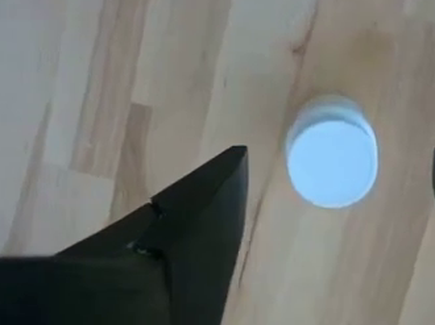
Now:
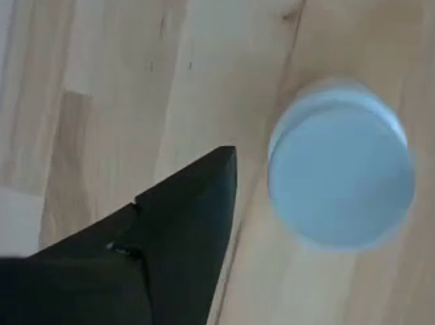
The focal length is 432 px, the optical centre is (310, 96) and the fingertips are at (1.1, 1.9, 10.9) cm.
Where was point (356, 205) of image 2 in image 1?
[344, 180]
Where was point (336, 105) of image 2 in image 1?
[329, 118]
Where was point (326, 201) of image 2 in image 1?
[326, 177]
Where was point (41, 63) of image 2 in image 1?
[115, 81]
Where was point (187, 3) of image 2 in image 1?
[223, 38]
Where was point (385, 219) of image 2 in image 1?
[362, 186]
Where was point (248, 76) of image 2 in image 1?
[267, 93]
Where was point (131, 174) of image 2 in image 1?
[179, 163]
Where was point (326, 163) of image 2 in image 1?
[326, 153]
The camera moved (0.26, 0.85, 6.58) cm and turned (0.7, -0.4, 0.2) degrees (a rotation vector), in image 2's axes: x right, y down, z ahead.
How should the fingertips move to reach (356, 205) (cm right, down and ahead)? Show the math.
In image 1: (344, 180)
Lens distortion: small
With the camera's turn undone = (344, 180) rotated by (-0.7, 0.4, -0.2) degrees = (347, 185)
Parallax in y = 185 - 205 = -20 px
Pixels from centre = 185 - 96 = 89 px
Depth = (focal length × move down - pixels from centre × move ahead) / parallax = (432 × 0.85 - 89 × 6.58) / (-20) = (367.2 - 585.62) / (-20) = -218.42 / (-20) = 10.9 cm
Right of the camera = (x - centre x) × depth / focal length = (356 - 310) × 10.9 / 432 = 1.2 cm
Down from the camera = (y - centre y) × depth / focal length = (205 - 96) × 10.9 / 432 = 2.8 cm
Offset = (right, down, depth) - fingertips = (1.2, 2.8, 10.9) - (1.1, 1.9, 10.9) = (0.1, 0.9, 0.0) cm
Would closing now pinch that exact spot? yes
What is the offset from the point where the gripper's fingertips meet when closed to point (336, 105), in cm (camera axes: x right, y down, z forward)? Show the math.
In image 1: (329, 118)
Lens distortion: small
With the camera's turn undone = (329, 118) rotated by (-0.7, 0.4, -0.2) degrees = (332, 123)
Parallax in y = 123 - 105 = 18 px
Pixels from centre = 123 - 96 = 27 px
Depth = (focal length × move down - pixels from centre × move ahead) / parallax = (432 × 0.85 - 27 × 6.58) / 18 = (367.2 - 177.66) / 18 = 189.54 / 18 = 10.5 cm
Right of the camera = (x - centre x) × depth / focal length = (336 - 310) × 10.5 / 432 = 0.6 cm
Down from the camera = (y - centre y) × depth / focal length = (105 - 96) × 10.5 / 432 = 0.2 cm
Offset = (right, down, depth) - fingertips = (0.6, 0.2, 10.5) - (1.1, 1.9, 10.9) = (-0.5, -1.7, -0.4) cm
Would closing now pinch that exact spot? maybe
